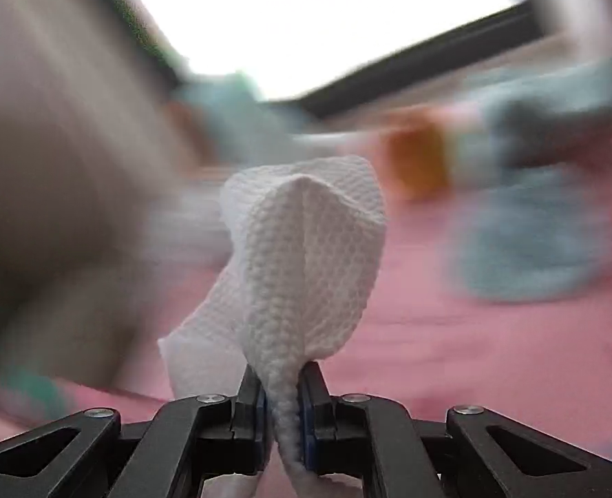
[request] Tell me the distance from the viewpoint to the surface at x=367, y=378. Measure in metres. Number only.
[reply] 0.312
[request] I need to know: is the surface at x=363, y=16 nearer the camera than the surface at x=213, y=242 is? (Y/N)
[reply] N
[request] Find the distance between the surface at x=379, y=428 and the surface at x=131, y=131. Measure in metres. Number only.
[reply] 0.563
